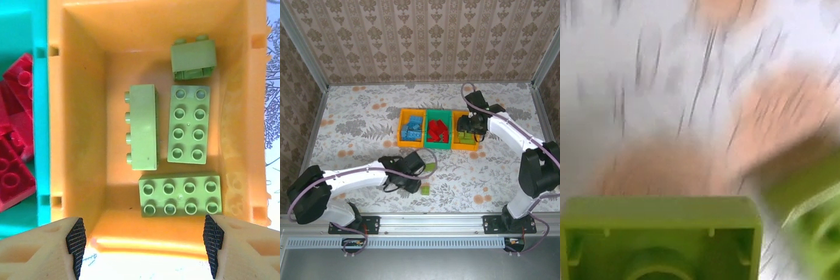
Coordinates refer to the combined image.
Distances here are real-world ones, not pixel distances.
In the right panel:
| range the point at (679, 190) to the point at (790, 212) | 2.9 centimeters |
| the point at (793, 172) distance from viewpoint | 13.1 centimeters |
| distance between the point at (711, 168) and the point at (793, 172) | 2.2 centimeters |
| the point at (790, 212) z-depth | 11.6 centimeters |
| point-to-point distance the point at (751, 178)–the point at (653, 108) | 3.3 centimeters |
| the point at (679, 190) depth | 12.6 centimeters |
| the point at (653, 108) camera range | 12.1 centimeters |
| the point at (830, 242) distance from lens | 11.3 centimeters |
